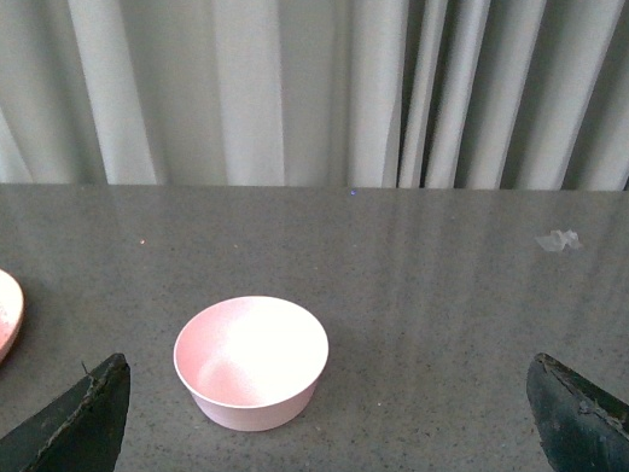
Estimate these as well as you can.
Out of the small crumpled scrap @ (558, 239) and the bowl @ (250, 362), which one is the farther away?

Between the small crumpled scrap @ (558, 239) and the bowl @ (250, 362), the object deeper in the scene is the small crumpled scrap.

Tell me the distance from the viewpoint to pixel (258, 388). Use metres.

In camera coordinates, pixel (258, 388) has a depth of 0.39 metres.

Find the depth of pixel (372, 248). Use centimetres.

Seen from the camera, pixel (372, 248) lies at a depth of 60 centimetres.

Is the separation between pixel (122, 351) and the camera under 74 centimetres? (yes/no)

Yes

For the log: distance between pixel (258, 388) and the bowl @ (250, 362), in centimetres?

Measured point to point, pixel (258, 388) and the bowl @ (250, 362) are 3 centimetres apart.

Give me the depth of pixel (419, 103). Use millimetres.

The camera sees pixel (419, 103) at a depth of 663 millimetres.

